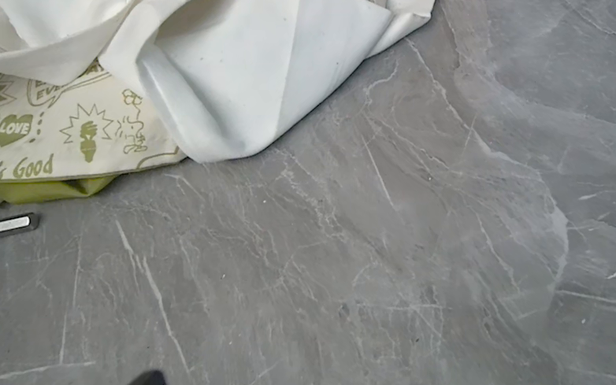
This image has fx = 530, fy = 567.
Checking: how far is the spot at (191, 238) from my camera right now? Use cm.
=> Estimated at 39.1 cm.
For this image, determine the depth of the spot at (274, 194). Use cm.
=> The camera is 39.0 cm from the spot at (274, 194).
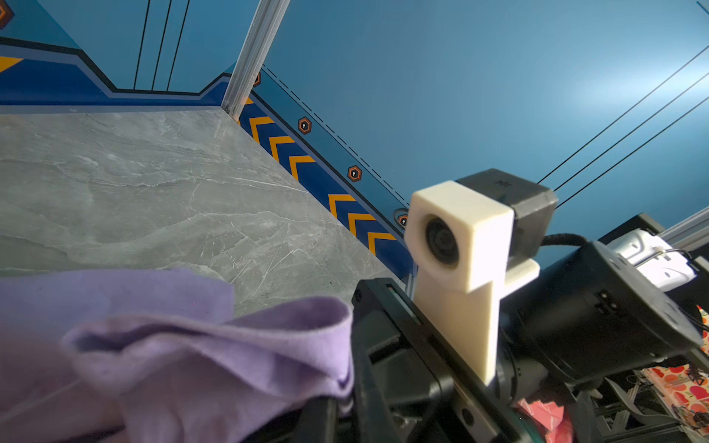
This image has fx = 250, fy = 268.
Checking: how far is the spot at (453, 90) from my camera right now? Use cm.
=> Estimated at 58.4 cm.
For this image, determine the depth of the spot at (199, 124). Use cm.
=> The camera is 59.9 cm from the spot at (199, 124).
